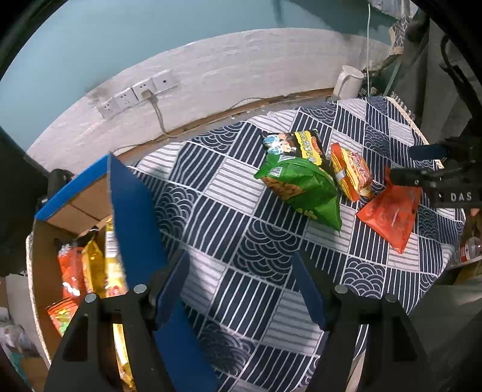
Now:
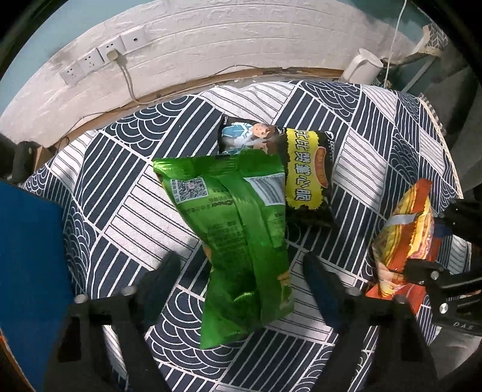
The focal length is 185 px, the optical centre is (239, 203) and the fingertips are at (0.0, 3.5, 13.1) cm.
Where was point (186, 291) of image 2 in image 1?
[259, 219]
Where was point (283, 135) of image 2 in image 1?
[293, 136]
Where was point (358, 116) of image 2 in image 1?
[337, 121]
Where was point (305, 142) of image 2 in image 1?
[304, 136]
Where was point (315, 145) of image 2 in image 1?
[310, 136]
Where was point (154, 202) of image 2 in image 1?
[233, 175]
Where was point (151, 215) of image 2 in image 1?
[233, 182]
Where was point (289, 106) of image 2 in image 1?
[296, 122]
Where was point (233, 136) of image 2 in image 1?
[270, 142]
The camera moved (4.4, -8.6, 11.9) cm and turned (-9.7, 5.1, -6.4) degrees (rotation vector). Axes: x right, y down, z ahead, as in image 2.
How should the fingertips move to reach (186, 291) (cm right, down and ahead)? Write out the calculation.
Match in image 1: (259, 219)
Lens distortion: too large to triangulate
Depth by eye ≈ 12.6 cm
Right of the camera ≈ -4.1 cm
Down from the camera ≈ 6.7 cm
Offset = (right, down, depth) - fingertips = (-4.1, 6.7, 12.6) - (0.0, 3.5, 13.1) = (-4.1, 3.2, -0.5) cm
Is that point where the fingertips would close? no
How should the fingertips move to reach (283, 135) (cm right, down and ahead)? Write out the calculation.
Match in image 1: (293, 136)
Lens distortion: too large to triangulate
Depth by eye ≈ 12.7 cm
Right of the camera ≈ 3.2 cm
Down from the camera ≈ -4.9 cm
Offset = (right, down, depth) - fingertips = (3.2, -4.9, 12.7) - (0.0, 3.5, 13.1) = (3.2, -8.4, -0.4) cm
Is that point where the fingertips would close? no
